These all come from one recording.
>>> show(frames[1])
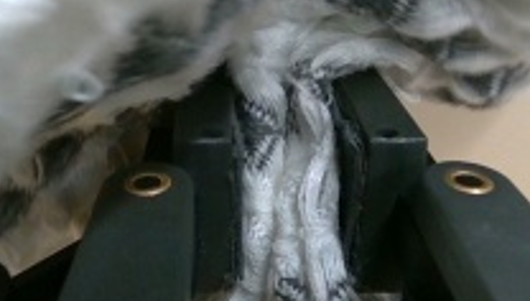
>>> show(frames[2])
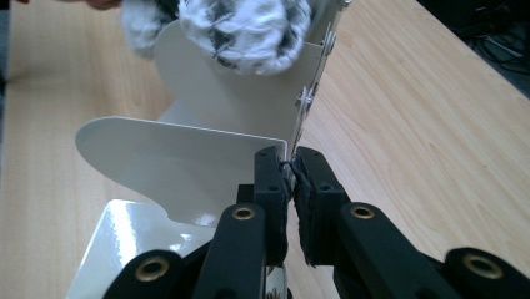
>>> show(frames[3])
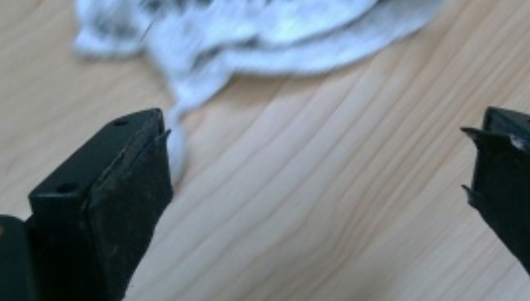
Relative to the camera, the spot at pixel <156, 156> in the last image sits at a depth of 9.8cm.
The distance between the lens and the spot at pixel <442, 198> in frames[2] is 27.0cm.
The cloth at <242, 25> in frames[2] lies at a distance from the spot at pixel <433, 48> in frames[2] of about 39.2cm.
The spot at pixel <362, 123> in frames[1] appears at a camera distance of 8.2cm.
